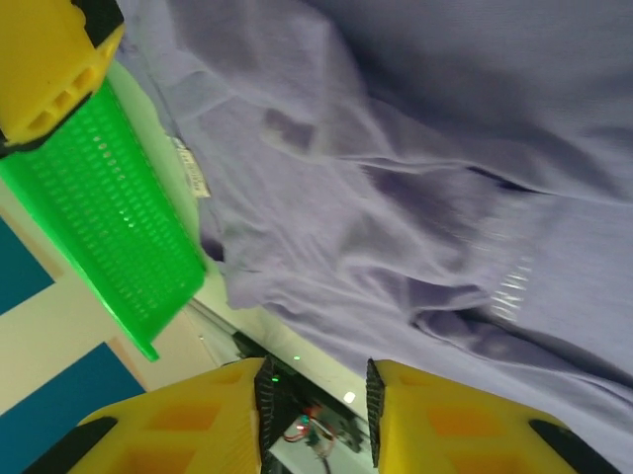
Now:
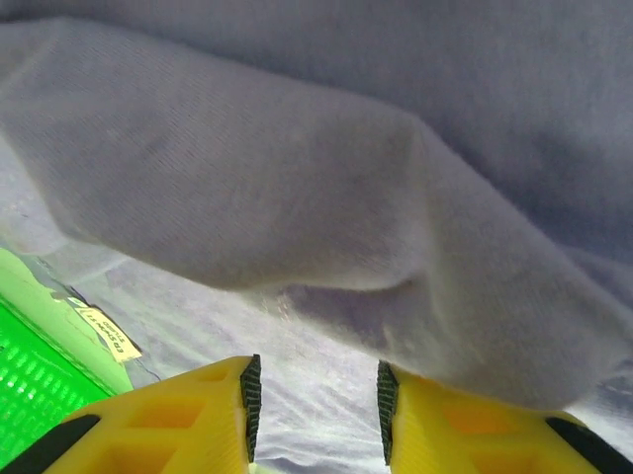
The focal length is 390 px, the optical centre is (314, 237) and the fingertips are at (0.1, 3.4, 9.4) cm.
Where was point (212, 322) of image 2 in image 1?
[253, 168]
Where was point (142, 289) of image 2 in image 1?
[218, 135]
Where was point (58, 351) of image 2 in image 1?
[159, 187]
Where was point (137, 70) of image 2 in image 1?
out of view
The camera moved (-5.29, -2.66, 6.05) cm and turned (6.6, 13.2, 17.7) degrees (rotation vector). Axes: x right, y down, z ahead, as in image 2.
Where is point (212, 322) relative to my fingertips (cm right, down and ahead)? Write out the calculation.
Match in image 1: (253, 168)
Lens distortion: small
Corrected for the turn = (253, 168) rotated by (-6.6, -13.2, -17.7) degrees = (146, 247)
Shift in y = 247 - 322 = -75 px
Pixels from centre = 247 - 237 = 10 px
Depth = (focal length * move down - pixels from centre * move ahead) / shift = (390 * (-2.66) - 10 * 6.05) / (-75) = (-1037.4 - 60.5) / (-75) = -1097.9 / (-75) = 14.6 cm
Right of the camera = (x - centre x) * depth / focal length = (212 - 314) * 14.6 / 390 = -3.8 cm
Down from the camera = (y - centre y) * depth / focal length = (322 - 237) * 14.6 / 390 = 3.2 cm
Offset = (right, down, depth) - fingertips = (-3.8, 3.2, 14.6) - (0.1, 3.4, 9.4) = (-3.9, -0.2, 5.2) cm
Is that point where the fingertips would close? no
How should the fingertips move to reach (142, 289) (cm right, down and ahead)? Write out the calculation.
Match in image 1: (218, 135)
Lens distortion: small
Corrected for the turn = (218, 135) rotated by (-6.6, -13.2, -17.7) degrees = (97, 225)
Shift in y = 225 - 289 = -64 px
Pixels from centre = 225 - 237 = -12 px
Depth = (focal length * move down - pixels from centre * move ahead) / shift = (390 * (-2.66) - (-12) * 6.05) / (-64) = (-1037.4 - (-72.6)) / (-64) = -964.8 / (-64) = 15.1 cm
Right of the camera = (x - centre x) * depth / focal length = (142 - 314) * 15.1 / 390 = -6.7 cm
Down from the camera = (y - centre y) * depth / focal length = (289 - 237) * 15.1 / 390 = 2.0 cm
Offset = (right, down, depth) - fingertips = (-6.7, 2.0, 15.1) - (0.1, 3.4, 9.4) = (-6.8, -1.4, 5.7) cm
Is that point where the fingertips would close? no
